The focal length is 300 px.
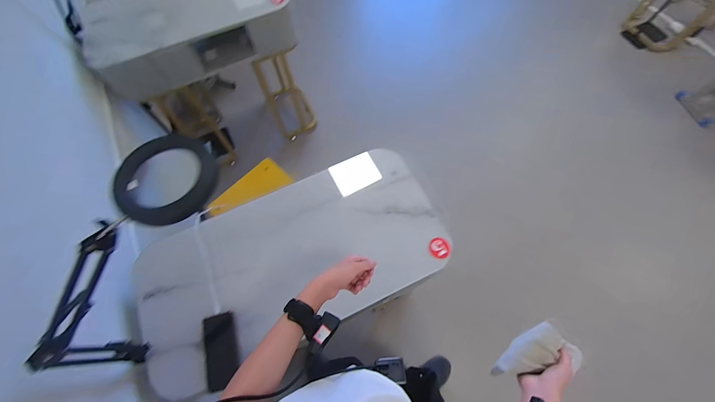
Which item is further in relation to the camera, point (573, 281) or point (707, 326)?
point (573, 281)

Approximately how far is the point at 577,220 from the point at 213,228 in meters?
2.018

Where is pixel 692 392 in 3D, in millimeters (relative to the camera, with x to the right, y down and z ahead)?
(1432, 820, 1296)

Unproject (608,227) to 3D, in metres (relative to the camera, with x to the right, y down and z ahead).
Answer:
(1.443, 0.152, 1.739)

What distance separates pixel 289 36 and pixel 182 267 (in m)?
1.212

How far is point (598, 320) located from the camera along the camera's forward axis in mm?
1666

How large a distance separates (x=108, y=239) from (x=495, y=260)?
2092 mm

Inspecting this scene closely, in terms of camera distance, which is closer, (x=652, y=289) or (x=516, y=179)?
(x=652, y=289)

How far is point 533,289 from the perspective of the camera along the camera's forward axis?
190.4 centimetres

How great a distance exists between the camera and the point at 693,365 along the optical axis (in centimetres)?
131.5

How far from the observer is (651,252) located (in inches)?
61.76

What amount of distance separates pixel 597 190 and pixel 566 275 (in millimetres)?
541

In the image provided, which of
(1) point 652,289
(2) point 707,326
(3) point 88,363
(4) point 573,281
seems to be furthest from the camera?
(4) point 573,281

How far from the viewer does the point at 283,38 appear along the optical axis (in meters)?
1.464

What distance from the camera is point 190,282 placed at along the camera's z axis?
76.9 centimetres

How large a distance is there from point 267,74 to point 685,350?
2.610 meters

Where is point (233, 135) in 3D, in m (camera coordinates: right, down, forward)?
(-1.038, -0.550, 2.529)

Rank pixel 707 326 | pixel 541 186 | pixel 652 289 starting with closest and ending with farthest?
pixel 707 326 < pixel 652 289 < pixel 541 186

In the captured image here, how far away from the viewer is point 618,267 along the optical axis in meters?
1.672

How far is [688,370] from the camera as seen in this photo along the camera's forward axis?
132.5 centimetres

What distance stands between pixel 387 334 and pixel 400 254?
839 mm

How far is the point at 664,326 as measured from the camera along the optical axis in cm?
144.5
